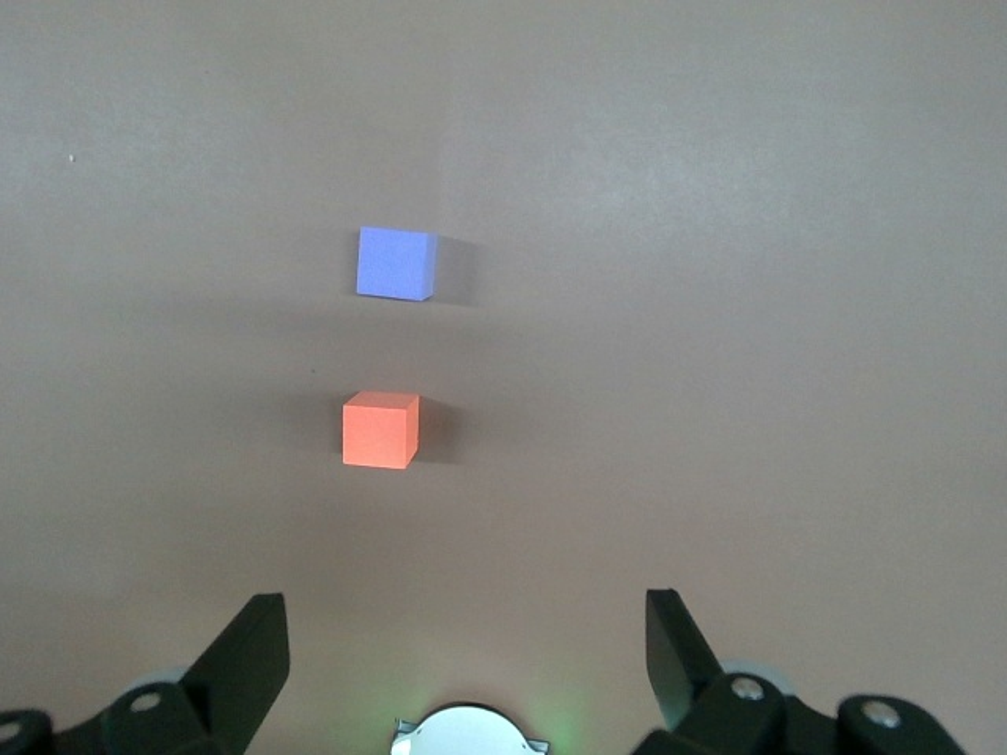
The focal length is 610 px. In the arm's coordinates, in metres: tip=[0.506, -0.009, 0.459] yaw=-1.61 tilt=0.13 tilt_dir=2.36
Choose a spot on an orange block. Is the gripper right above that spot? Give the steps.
Orange block: at (379, 433)
Going straight down, the gripper lands at: (532, 342)
Offset right in the picture ≈ -0.146 m
Offset up in the picture ≈ -0.081 m
Picture right, in the arm's axes = (cos(yaw), sin(yaw)) = (cos(-1.61), sin(-1.61)) = (-0.039, -0.999)
Picture up, in the arm's axes = (-sin(yaw), cos(yaw)) = (0.999, -0.039)
Move = offset right * picture right + offset up * picture up = -0.146 * (-0.039, -0.999) + (-0.081) * (0.999, -0.039) = (-0.075, 0.149) m
New position = tip + move = (0.506, -0.009) + (-0.075, 0.149) = (0.431, 0.140) m
Distance to move = sqrt((-0.075)^2 + 0.149^2) = 0.167 m
Lined up (within 0.02 m)? 0.167 >= 0.02, so no
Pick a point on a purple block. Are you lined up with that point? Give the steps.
Purple block: at (395, 265)
Going straight down, the gripper lands at: (532, 342)
Offset right in the picture ≈ -0.121 m
Offset up in the picture ≈ 0.079 m
Picture right, in the arm's axes = (cos(yaw), sin(yaw)) = (cos(-1.61), sin(-1.61)) = (-0.039, -0.999)
Picture up, in the arm's axes = (-sin(yaw), cos(yaw)) = (0.999, -0.039)
Move = offset right * picture right + offset up * picture up = -0.121 * (-0.039, -0.999) + 0.079 * (0.999, -0.039) = (0.084, 0.118) m
New position = tip + move = (0.506, -0.009) + (0.084, 0.118) = (0.590, 0.109) m
Distance to move = sqrt(0.084^2 + 0.118^2) = 0.145 m
Lined up (within 0.02 m)? 0.145 >= 0.02, so no
